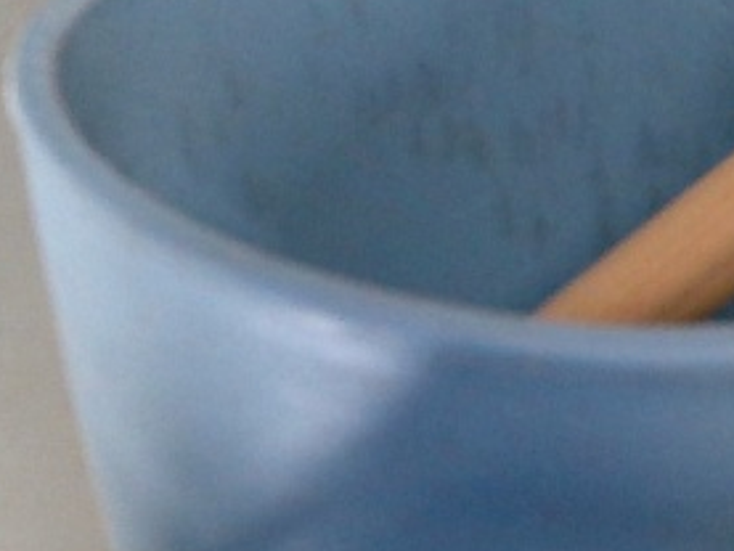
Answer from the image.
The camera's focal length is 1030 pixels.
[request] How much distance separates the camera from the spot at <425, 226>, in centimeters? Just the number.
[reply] 15.2
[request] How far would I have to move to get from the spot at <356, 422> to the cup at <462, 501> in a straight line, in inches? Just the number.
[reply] 0.4
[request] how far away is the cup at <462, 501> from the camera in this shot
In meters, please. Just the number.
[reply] 0.080
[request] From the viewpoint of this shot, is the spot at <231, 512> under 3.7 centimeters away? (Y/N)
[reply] N
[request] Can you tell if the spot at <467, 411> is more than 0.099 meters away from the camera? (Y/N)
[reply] N
